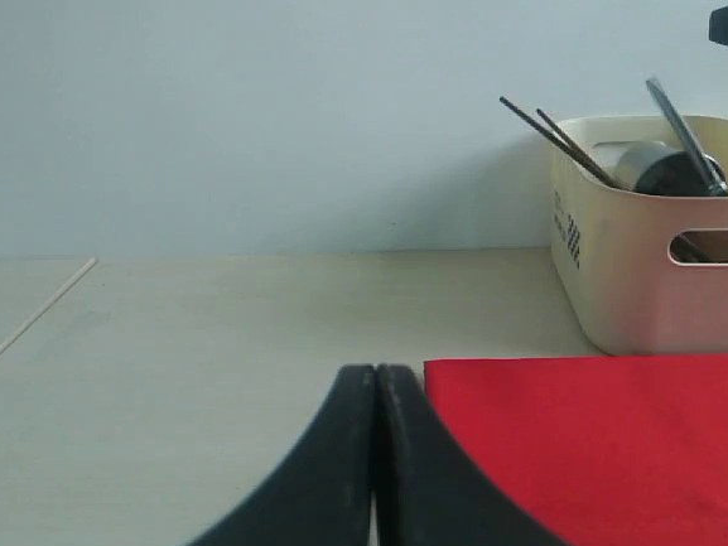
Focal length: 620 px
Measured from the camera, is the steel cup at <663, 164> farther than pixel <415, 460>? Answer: Yes
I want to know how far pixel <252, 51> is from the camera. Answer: About 580 mm
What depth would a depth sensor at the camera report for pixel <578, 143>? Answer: About 608 mm
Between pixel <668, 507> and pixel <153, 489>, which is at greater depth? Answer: Pixel <153, 489>
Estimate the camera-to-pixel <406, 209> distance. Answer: About 656 mm
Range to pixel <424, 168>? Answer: About 631 mm
